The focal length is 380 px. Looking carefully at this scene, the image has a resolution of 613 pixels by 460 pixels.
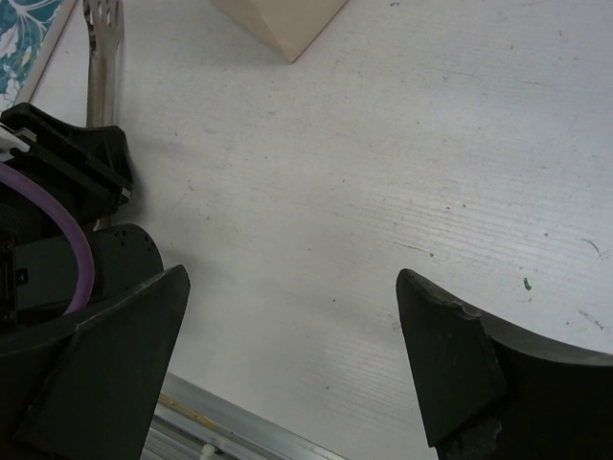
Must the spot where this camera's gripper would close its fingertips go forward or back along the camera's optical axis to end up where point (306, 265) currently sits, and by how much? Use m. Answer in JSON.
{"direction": "forward", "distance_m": 0.141}

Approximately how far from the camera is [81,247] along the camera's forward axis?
19.1 cm

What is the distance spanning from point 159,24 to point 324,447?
0.410 meters

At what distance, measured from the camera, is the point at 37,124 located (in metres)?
0.252

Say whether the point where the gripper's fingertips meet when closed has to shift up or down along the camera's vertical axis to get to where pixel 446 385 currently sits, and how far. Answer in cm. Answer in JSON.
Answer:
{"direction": "down", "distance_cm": 2.3}

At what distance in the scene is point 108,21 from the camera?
39.0 centimetres

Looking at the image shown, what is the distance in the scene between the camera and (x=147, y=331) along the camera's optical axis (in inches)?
4.47

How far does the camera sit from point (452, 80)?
274 millimetres

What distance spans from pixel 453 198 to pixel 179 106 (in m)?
0.256

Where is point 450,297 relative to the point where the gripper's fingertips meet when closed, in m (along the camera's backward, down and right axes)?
(0.036, 0.002, 0.050)

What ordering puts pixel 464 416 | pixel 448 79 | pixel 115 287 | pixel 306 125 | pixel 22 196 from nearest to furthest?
1. pixel 464 416
2. pixel 115 287
3. pixel 22 196
4. pixel 448 79
5. pixel 306 125

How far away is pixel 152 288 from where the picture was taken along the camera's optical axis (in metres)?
0.118

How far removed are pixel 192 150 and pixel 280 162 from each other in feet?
0.290

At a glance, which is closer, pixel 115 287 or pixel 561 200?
pixel 115 287

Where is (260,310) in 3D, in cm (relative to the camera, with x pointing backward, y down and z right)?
(-29.8, 5.9, -3.7)

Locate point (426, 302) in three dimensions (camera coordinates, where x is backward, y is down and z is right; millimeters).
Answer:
(-115, 20, 37)

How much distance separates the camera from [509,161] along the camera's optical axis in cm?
25.5

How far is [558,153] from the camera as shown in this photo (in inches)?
9.67

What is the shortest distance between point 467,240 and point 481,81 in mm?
115

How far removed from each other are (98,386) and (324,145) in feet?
0.805

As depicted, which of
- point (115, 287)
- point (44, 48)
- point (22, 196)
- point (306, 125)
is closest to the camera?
point (115, 287)

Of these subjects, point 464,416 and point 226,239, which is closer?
point 464,416

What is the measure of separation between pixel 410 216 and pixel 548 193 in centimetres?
8.9

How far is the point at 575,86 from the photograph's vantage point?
0.814 ft

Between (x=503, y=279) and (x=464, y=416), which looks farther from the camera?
(x=503, y=279)

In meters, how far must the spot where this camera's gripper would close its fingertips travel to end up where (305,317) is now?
0.143

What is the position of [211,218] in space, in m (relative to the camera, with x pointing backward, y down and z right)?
(-0.323, -0.015, -0.082)
